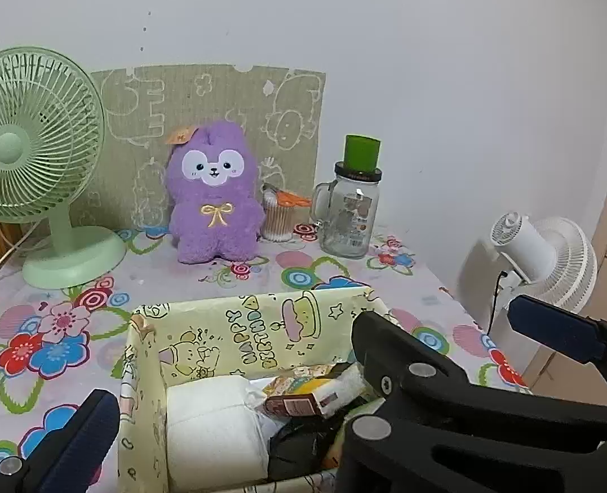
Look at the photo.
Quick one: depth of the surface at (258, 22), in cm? 47.5 cm
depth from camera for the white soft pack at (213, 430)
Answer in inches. 8.2 in
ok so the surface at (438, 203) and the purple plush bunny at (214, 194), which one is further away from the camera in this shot the surface at (438, 203)
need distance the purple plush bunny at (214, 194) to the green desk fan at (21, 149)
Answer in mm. 264 mm
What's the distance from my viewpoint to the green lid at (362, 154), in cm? 48.4 cm
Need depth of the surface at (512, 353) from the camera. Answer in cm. 116.0 cm
